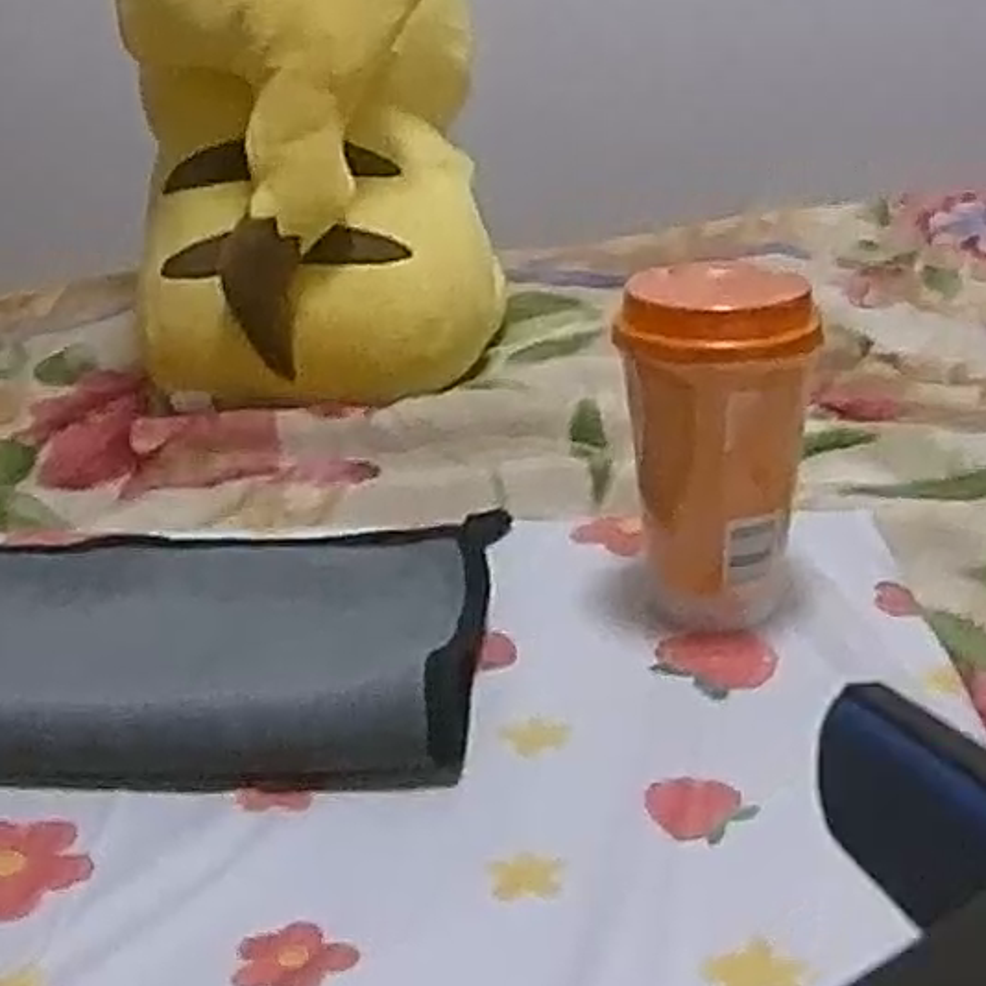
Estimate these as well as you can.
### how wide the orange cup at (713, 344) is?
6.5 centimetres

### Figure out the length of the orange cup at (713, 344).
14.6 centimetres

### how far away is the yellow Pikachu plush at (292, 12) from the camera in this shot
79.3 centimetres

